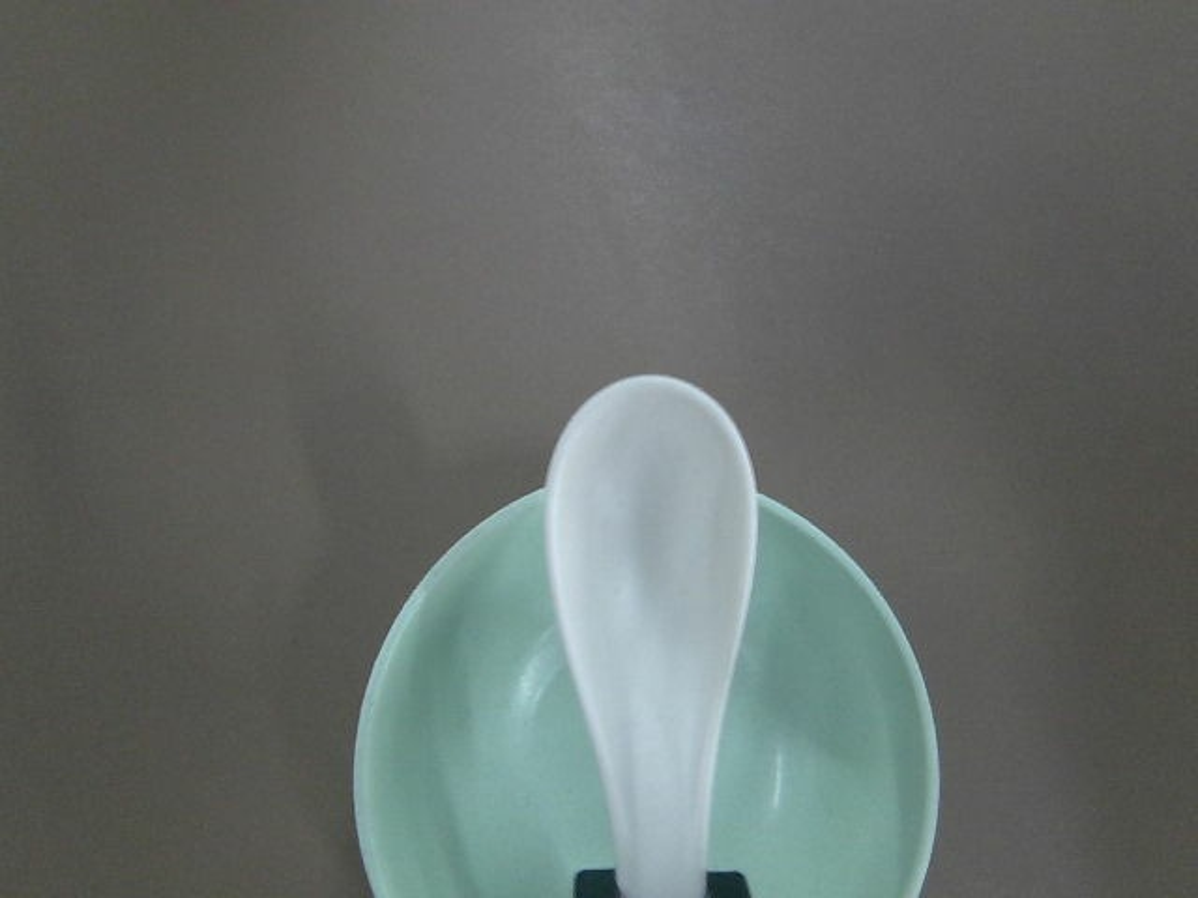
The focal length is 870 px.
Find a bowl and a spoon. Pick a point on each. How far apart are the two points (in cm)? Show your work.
Bowl: pixel (476, 775), depth ≈ 23.3 cm
Spoon: pixel (650, 494), depth ≈ 16.1 cm
Gap across the image ≈ 8.9 cm
Depth gap = 23.3 - 16.1 = 7.2 cm
Straight-line distance = sqrt(gap across the image^2 + depth gap^2) = sqrt(8.9^2 + 7.2^2) = 11.4 cm
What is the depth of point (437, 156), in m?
0.30
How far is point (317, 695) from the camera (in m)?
0.25
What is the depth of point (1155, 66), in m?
0.33
